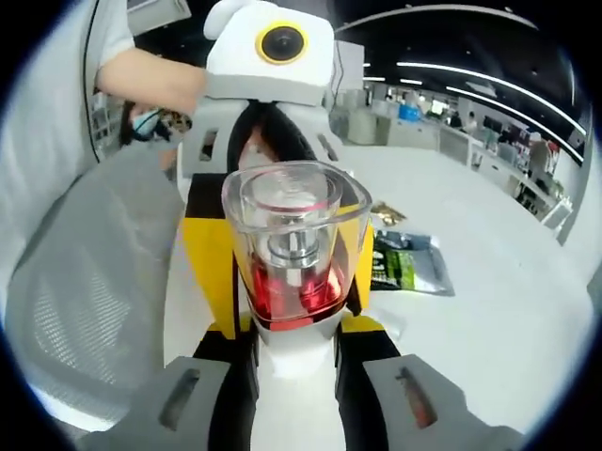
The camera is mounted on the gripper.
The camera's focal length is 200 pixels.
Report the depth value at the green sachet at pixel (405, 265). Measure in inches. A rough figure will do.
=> ~9 inches
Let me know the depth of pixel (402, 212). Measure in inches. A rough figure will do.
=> ~14 inches
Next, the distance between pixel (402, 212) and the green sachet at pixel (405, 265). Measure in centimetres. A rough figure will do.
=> ~15 centimetres
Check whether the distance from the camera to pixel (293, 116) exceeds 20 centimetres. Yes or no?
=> no
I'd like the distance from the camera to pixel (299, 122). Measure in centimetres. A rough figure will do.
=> ~11 centimetres
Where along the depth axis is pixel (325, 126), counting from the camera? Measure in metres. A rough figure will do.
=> ~0.12 metres
